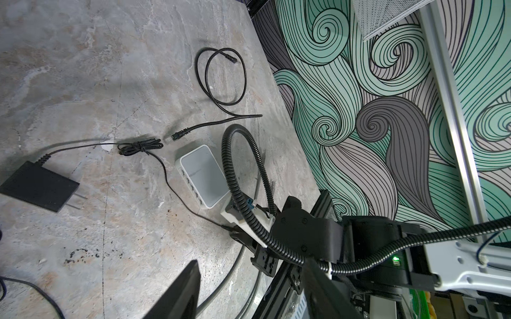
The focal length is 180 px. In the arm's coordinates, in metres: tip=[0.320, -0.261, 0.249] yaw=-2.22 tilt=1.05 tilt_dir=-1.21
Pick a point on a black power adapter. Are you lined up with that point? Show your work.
Black power adapter: at (38, 187)
Spot straight below the gripper: (136, 248)
Gap right in the picture ≈ -0.111 m
Gap up in the picture ≈ 0.062 m
Picture right, in the arm's axes = (cos(yaw), sin(yaw)) = (cos(-2.22), sin(-2.22)) = (-0.605, -0.797)
Picture up, in the arm's axes = (-sin(yaw), cos(yaw)) = (0.797, -0.605)
Move = gap right · picture right + gap up · picture up = -0.111 · (-0.605, -0.797) + 0.062 · (0.797, -0.605) = (0.117, 0.051) m
Target = tip + move = (0.320, -0.261) + (0.117, 0.051) = (0.437, -0.210) m
Distance to move = √(0.117² + 0.051²) = 0.128 m
Lined up (within 0.02 m)? 0.128 ≥ 0.02, so no
